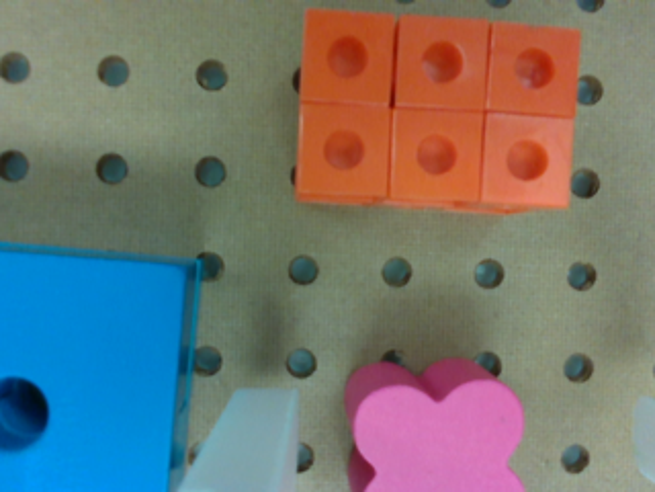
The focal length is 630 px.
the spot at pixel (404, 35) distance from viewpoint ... 13 cm
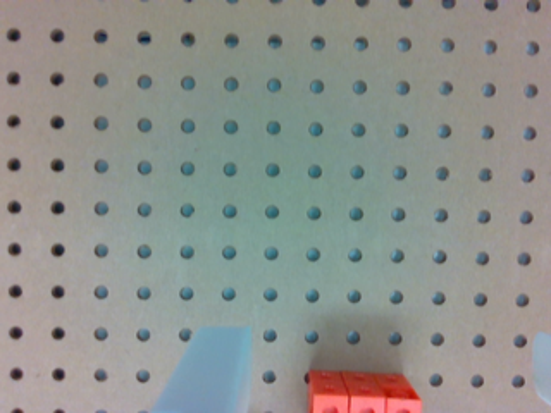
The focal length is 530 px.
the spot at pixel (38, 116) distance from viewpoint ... 31 cm
